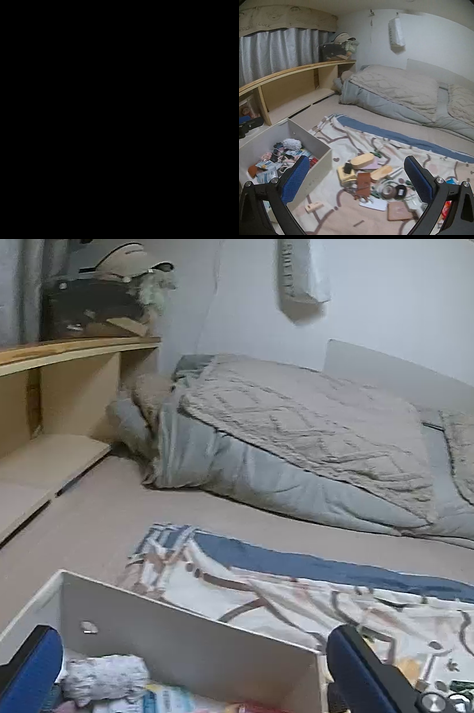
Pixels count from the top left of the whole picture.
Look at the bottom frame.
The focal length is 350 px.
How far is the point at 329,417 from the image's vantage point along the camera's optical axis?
89.6 centimetres

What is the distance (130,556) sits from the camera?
1.764 feet

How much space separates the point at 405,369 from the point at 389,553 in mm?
701

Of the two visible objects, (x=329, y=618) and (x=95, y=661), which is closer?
(x=95, y=661)

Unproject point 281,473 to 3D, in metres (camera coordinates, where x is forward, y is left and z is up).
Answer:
(0.794, -0.101, 0.006)

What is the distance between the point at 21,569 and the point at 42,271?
0.93m

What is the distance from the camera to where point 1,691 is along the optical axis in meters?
0.06

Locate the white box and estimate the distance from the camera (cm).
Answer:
[194, 644], 30.3 cm

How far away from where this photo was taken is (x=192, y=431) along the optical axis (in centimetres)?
76.5

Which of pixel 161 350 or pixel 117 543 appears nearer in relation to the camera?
pixel 117 543

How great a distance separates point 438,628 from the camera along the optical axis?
475 millimetres

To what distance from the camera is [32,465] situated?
72.8 centimetres

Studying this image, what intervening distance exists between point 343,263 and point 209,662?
3.938ft

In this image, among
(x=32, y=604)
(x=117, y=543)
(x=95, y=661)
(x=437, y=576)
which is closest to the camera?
(x=32, y=604)

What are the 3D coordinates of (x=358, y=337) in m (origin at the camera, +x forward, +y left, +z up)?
(1.086, -0.417, 0.476)

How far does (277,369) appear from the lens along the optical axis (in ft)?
3.32

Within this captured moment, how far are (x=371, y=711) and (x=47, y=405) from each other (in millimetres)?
1045

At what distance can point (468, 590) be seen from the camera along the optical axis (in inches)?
22.93
